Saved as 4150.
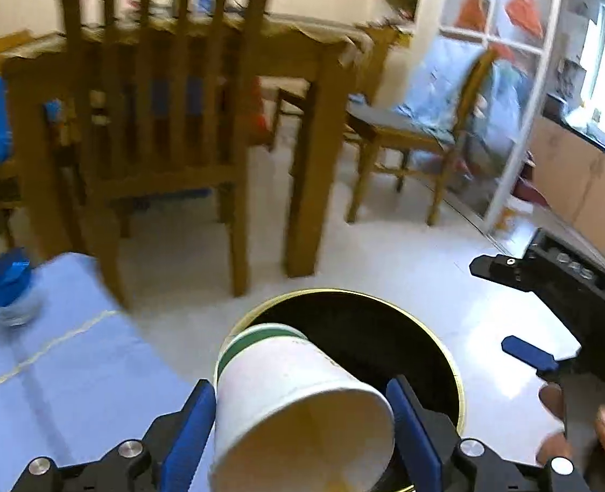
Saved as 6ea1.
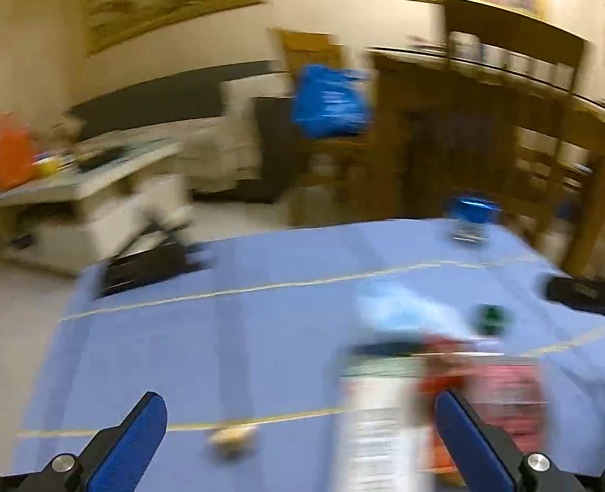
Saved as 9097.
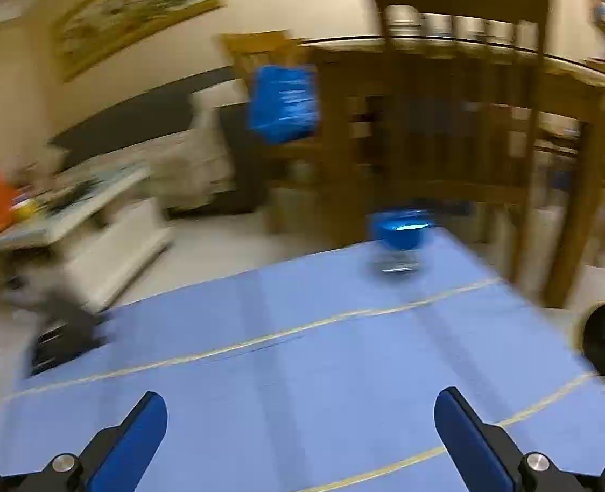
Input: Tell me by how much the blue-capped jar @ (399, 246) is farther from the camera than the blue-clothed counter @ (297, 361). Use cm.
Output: Around 8.2 cm.
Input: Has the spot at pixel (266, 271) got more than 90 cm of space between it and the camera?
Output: No.
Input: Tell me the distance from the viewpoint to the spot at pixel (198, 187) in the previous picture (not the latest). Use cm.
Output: Around 179.2 cm.
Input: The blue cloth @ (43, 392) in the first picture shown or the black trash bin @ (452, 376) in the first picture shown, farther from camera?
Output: The black trash bin.
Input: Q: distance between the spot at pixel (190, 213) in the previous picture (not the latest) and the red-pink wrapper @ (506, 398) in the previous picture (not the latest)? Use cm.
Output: Around 162.6 cm.
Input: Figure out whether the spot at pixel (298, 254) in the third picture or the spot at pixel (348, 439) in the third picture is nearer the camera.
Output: The spot at pixel (348, 439) in the third picture.
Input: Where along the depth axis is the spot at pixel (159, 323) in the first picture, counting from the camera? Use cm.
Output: Around 84.1 cm.
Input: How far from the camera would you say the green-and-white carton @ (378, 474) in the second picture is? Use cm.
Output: Around 14.5 cm.
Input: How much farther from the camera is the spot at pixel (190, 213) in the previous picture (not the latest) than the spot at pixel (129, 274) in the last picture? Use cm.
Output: 31.1 cm.
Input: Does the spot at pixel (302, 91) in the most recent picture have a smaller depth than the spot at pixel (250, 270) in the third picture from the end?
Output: No.
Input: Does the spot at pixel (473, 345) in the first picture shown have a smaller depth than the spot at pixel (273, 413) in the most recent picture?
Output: No.
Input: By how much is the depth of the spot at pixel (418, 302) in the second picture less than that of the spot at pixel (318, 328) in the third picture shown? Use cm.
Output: 4.3 cm.
